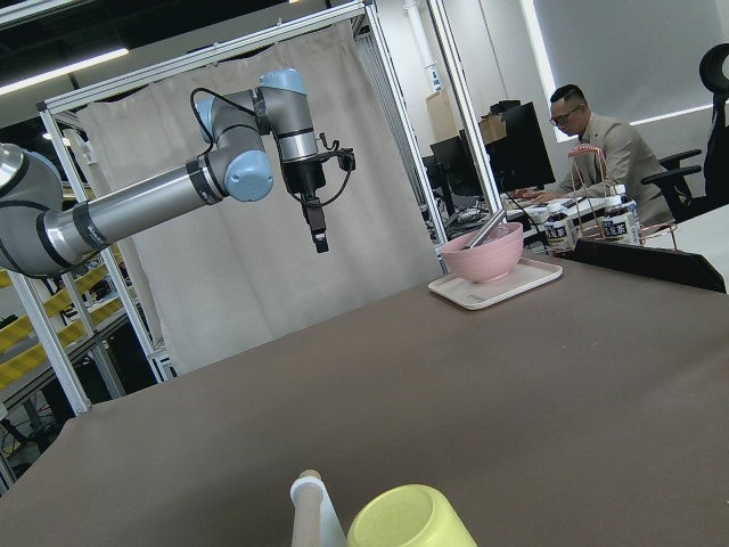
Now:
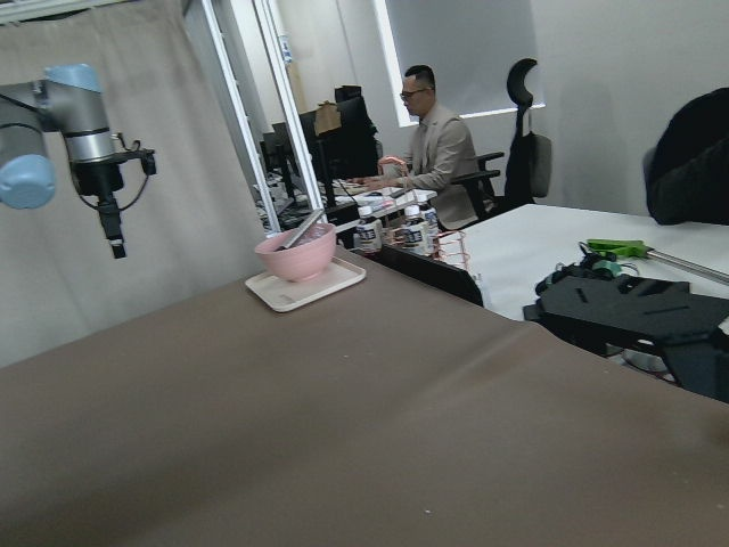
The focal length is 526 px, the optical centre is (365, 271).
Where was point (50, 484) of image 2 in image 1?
[276, 459]
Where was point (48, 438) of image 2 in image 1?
[264, 420]
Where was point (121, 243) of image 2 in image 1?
[324, 236]
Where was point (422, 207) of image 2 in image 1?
[622, 199]
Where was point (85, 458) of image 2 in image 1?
[304, 438]
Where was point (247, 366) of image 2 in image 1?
[450, 358]
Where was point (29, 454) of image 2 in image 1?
[249, 433]
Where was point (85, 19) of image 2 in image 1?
[271, 54]
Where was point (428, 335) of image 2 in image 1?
[663, 324]
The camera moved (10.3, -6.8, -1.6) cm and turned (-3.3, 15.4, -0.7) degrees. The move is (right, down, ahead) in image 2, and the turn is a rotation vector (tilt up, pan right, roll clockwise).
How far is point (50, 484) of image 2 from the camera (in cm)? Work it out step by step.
Match in image 1: (276, 459)
Lens distortion: small
Without the rotation = (276, 459) rotated by (3.3, -15.4, 0.7) degrees = (121, 438)
Parallax in x = 121 − 50 = 71 px
Pixels from centre = 121 − 365 = -244 px
Depth = (focal length × move right − pixels from centre × move ahead) ÷ parallax = (526 × 10.3 − (-244) × (-1.6)) ÷ 71 = (5417.8 − 390.4) ÷ 71 = 5027.4 ÷ 71 = 70.8 cm
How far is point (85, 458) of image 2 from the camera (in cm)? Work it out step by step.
Match in image 1: (304, 438)
Lens distortion: small
Without the rotation = (304, 438) rotated by (3.3, -15.4, 0.7) degrees = (153, 414)
Parallax in x = 153 − 85 = 68 px
Pixels from centre = 153 − 365 = -212 px
Depth = (focal length × move right − pixels from centre × move ahead) ÷ parallax = (526 × 10.3 − (-212) × (-1.6)) ÷ 68 = (5417.8 − 339.2) ÷ 68 = 5078.6 ÷ 68 = 74.7 cm
